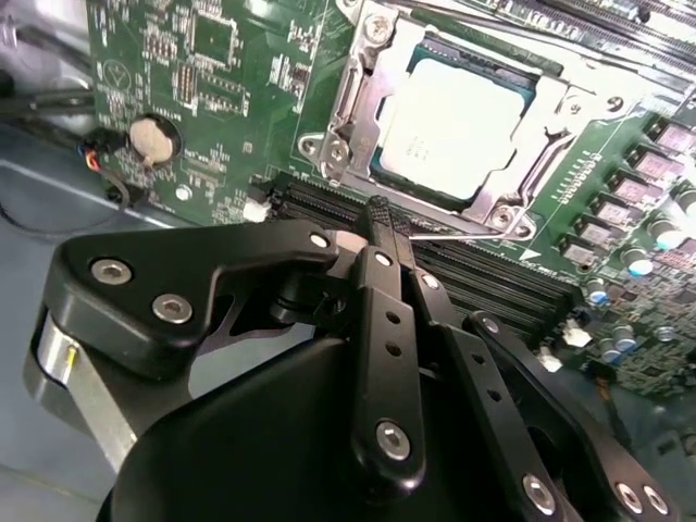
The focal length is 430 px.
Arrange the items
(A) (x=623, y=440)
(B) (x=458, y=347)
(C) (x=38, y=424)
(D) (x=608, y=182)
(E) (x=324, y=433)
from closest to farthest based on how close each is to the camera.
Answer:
1. (E) (x=324, y=433)
2. (B) (x=458, y=347)
3. (C) (x=38, y=424)
4. (D) (x=608, y=182)
5. (A) (x=623, y=440)

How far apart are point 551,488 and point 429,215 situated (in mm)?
127

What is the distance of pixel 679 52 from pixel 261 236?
13.5cm

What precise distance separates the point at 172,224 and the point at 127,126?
0.160 feet

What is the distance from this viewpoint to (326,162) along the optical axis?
0.568 feet

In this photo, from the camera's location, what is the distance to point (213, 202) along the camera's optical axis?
204 mm

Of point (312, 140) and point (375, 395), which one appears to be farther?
point (312, 140)

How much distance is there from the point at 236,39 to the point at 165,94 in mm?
41

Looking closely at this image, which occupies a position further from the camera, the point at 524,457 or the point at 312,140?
the point at 312,140

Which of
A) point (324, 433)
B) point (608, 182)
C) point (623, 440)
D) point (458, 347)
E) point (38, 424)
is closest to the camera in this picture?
point (324, 433)

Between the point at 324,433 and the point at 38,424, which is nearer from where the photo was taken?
the point at 324,433

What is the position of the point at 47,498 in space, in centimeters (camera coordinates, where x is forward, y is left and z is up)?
(12.1, 8.5, -6.8)

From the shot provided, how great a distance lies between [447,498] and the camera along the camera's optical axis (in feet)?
0.216

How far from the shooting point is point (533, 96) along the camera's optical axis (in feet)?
0.460

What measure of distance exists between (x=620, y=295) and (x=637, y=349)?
0.037 m

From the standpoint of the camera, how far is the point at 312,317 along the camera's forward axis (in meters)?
0.110

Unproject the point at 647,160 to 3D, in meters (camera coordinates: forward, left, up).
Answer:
(0.144, -0.101, 0.033)

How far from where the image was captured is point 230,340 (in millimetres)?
99

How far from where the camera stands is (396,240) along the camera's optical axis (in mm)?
140

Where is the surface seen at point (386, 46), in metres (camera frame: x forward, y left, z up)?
(0.141, -0.013, 0.070)

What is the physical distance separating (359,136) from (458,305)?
0.094 meters

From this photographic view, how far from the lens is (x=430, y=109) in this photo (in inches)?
5.84

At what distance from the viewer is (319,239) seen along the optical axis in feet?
0.383
